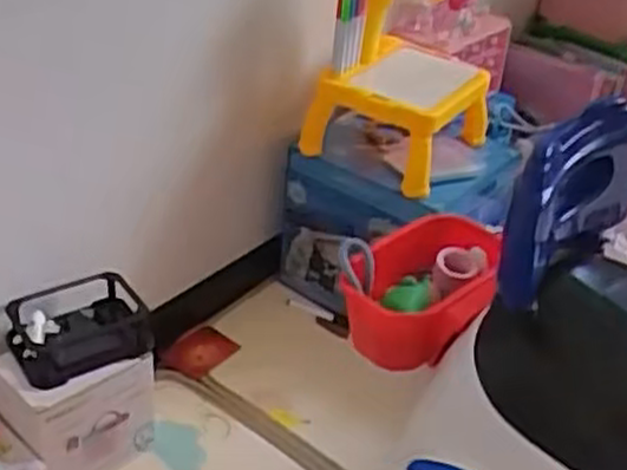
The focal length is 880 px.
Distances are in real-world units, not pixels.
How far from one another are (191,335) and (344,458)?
270 mm

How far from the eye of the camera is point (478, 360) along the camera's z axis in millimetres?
732

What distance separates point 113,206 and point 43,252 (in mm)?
86

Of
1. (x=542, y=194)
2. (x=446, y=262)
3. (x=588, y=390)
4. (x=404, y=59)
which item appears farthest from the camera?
(x=404, y=59)

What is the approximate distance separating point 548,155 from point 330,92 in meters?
0.46

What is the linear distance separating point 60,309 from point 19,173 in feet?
0.92

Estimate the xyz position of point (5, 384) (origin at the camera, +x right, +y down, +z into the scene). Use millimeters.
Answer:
(-314, 152, 891)

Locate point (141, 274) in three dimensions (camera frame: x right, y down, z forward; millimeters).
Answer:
(-203, 47, 1036)

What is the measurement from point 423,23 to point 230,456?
0.63 metres

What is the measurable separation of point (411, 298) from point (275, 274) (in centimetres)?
44.6

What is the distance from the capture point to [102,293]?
1002mm

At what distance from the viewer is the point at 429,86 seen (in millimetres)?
1179

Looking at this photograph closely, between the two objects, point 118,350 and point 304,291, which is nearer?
point 118,350

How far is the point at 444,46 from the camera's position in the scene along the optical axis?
3.994 ft

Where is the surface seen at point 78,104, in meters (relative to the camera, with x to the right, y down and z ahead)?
(-0.190, -0.106, 0.711)

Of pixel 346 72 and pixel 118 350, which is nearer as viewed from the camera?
pixel 118 350

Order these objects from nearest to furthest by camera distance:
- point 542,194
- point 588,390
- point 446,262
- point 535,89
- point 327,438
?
point 542,194 < point 588,390 < point 446,262 < point 327,438 < point 535,89

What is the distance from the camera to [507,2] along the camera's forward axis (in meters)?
1.41

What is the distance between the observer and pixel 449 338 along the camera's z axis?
0.83 m

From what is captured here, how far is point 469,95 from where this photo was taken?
108.2cm

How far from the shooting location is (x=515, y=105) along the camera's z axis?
132.8 centimetres

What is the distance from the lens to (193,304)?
3.850ft

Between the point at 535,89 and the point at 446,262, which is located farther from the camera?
the point at 535,89
